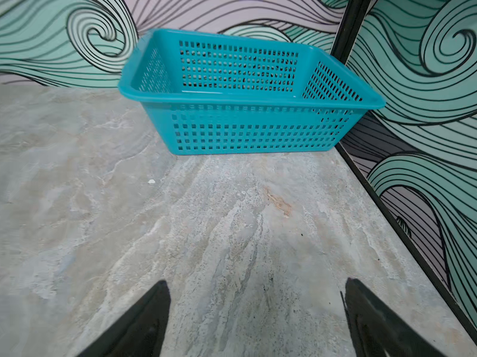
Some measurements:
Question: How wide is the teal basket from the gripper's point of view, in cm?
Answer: 32.0 cm

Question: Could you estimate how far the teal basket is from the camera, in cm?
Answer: About 29.8 cm from the camera.

